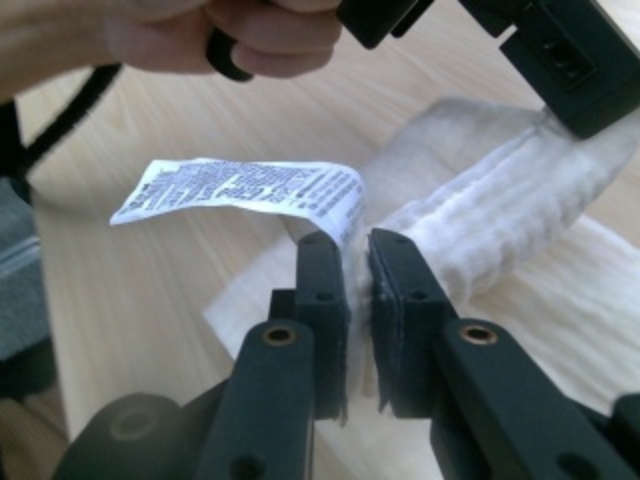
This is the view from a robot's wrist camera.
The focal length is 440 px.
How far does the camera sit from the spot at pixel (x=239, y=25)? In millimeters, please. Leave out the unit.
158
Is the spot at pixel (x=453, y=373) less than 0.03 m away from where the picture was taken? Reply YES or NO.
NO
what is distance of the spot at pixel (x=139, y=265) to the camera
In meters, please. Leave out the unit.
0.223
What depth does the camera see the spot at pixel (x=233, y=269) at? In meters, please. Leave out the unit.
0.210
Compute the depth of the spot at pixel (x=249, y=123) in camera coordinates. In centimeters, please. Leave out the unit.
28.6
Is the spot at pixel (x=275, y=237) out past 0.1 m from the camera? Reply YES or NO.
YES
